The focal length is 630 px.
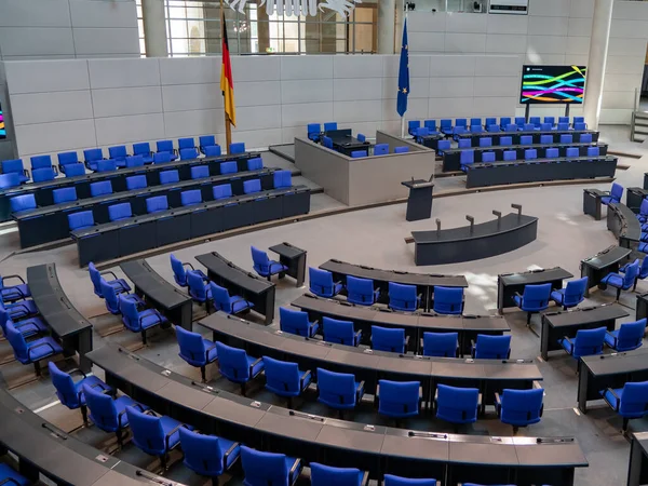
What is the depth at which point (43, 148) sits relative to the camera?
52.3 feet

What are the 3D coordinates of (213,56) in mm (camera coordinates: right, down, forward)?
(-3275, -5512, 18516)

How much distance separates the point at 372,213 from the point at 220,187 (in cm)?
369

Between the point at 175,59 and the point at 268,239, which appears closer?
the point at 268,239

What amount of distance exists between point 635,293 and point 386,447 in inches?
279

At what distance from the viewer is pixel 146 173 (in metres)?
14.6

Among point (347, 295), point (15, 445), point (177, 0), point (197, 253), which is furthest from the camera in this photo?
point (177, 0)

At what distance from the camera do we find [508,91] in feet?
75.4

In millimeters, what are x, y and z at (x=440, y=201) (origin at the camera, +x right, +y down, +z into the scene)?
(3000, -1074, 16172)

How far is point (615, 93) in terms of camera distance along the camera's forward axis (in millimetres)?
25641

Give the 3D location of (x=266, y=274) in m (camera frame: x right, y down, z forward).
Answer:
(-1.01, 0.56, 10.94)

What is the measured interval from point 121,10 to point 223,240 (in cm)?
844

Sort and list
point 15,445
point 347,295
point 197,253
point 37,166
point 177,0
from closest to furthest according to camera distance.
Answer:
point 15,445, point 347,295, point 197,253, point 37,166, point 177,0

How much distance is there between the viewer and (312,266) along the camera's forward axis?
11867 millimetres

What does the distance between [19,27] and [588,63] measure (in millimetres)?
19224

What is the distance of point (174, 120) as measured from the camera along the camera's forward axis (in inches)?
707

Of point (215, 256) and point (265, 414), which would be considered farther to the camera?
point (215, 256)

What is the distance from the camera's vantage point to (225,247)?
12859mm

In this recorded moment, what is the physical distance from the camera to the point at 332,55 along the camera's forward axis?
20156 millimetres

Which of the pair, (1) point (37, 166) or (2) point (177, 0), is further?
(2) point (177, 0)

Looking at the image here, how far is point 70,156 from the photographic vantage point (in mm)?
15430

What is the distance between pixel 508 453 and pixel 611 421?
8.08 feet

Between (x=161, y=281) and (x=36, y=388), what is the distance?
242cm
